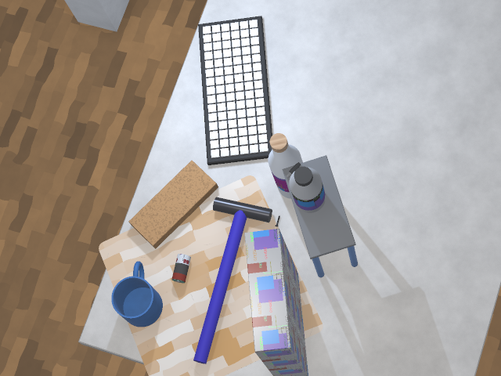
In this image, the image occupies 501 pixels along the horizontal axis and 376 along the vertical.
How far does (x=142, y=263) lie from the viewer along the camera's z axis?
215.1cm

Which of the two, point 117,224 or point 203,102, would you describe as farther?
point 117,224

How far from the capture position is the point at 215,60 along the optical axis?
7.510 feet

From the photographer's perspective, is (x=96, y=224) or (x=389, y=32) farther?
(x=96, y=224)

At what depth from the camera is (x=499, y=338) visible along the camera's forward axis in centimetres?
290.6

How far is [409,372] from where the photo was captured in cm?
205.8

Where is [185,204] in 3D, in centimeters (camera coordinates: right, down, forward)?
(-12.3, 3.1, 219.4)

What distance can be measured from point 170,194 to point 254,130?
0.204 m

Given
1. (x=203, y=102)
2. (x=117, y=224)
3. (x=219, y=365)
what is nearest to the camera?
(x=219, y=365)

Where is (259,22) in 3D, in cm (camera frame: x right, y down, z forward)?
(1.8, -33.1, 230.5)

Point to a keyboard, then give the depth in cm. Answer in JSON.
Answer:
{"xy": [235, 91], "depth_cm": 226.5}

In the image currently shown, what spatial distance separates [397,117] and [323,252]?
38.7cm

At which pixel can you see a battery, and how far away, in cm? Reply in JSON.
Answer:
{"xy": [181, 268], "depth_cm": 215.4}

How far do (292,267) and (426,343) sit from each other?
28.2 cm

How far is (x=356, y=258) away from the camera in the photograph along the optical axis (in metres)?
2.094

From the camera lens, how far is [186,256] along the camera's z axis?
2.161m

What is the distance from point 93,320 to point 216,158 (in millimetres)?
388

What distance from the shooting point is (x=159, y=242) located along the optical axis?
7.186ft

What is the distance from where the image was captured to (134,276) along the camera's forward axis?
210.4 centimetres
